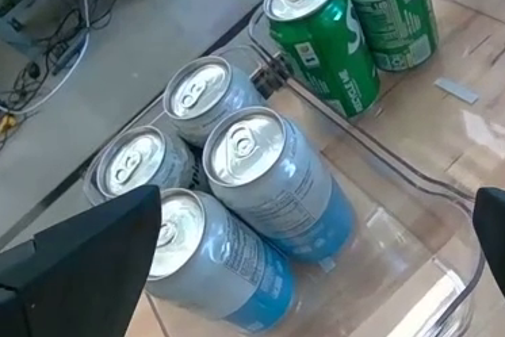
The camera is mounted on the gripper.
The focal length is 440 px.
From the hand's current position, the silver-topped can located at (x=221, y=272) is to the left.
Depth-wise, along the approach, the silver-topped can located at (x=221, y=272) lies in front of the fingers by 0.110 m.
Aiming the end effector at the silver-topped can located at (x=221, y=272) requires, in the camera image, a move down.
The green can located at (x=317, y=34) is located 0.223 m from the end effector's fingertips.
